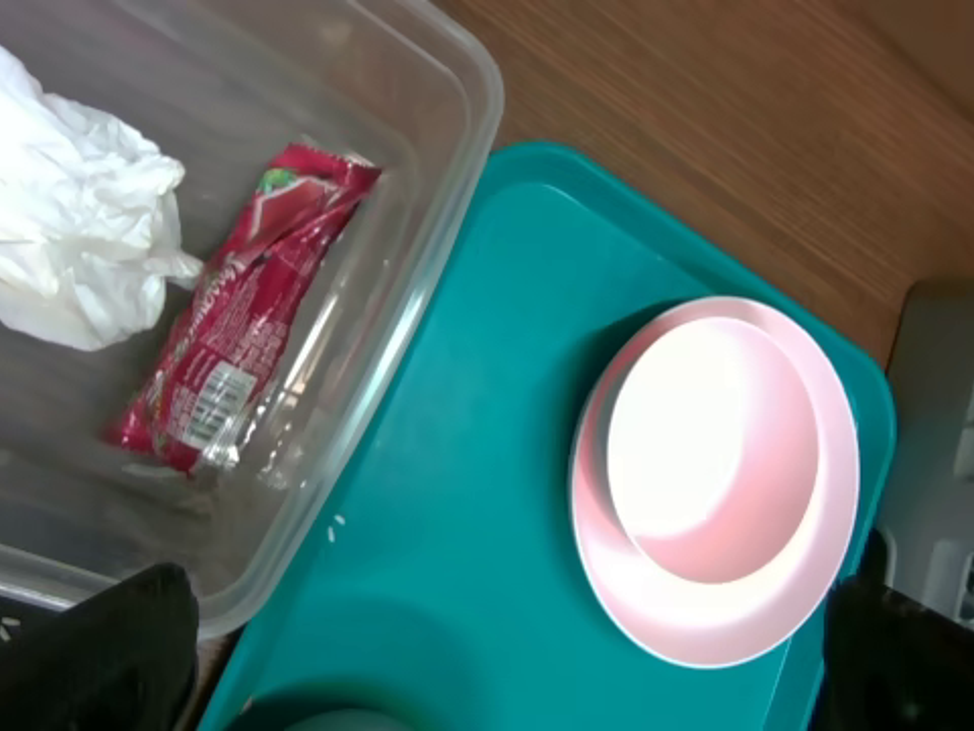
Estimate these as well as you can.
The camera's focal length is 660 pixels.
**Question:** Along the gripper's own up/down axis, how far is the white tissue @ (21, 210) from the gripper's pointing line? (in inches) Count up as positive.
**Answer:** +1.0

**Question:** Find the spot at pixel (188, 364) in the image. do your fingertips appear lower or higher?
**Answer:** Lower

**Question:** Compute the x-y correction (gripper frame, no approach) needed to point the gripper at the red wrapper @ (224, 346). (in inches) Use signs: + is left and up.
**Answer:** +4.2, -1.1

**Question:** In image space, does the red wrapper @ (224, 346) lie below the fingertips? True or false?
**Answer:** False

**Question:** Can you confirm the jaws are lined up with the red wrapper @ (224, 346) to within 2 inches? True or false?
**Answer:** False

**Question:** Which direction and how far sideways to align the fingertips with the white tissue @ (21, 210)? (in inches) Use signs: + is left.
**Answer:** +6.1

